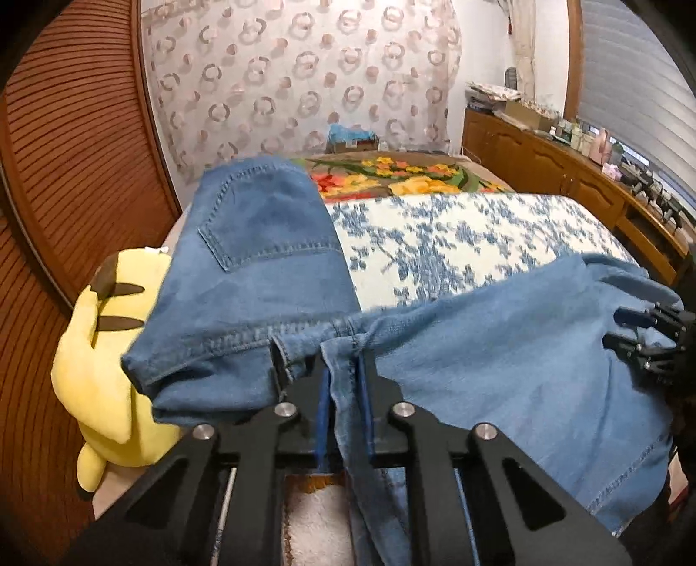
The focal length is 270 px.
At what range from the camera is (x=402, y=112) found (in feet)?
5.339

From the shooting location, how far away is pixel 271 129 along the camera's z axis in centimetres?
156.8

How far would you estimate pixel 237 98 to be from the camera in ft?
4.394

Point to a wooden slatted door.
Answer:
(66, 151)

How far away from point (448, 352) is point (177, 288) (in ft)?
0.628

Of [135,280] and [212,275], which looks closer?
[212,275]

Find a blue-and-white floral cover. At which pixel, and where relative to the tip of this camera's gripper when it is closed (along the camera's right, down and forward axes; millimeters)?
[456, 234], offset (129, -98, 157)

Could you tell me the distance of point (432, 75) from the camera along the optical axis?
4.613 feet

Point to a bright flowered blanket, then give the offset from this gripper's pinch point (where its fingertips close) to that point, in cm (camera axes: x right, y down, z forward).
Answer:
[391, 174], offset (19.4, -52.6, 92.9)

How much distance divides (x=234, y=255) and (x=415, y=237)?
0.617 ft

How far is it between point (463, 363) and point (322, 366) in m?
0.079

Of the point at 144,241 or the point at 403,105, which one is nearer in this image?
the point at 144,241

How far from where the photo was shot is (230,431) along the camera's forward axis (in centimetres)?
6.5

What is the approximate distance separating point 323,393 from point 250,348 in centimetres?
6.5

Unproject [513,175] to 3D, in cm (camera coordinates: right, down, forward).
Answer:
(113.9, -77.5, 143.1)

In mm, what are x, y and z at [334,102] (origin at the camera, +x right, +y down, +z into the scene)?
(-80, -1298, 1532)

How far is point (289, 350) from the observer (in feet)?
0.375

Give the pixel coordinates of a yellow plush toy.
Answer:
[105,362]

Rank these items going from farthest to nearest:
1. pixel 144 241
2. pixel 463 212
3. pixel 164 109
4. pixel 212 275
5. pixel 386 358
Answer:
pixel 164 109
pixel 144 241
pixel 463 212
pixel 212 275
pixel 386 358

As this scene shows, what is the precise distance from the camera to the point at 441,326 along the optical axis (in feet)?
0.465

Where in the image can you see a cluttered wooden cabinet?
(566, 160)

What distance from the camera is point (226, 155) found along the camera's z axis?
1613 mm
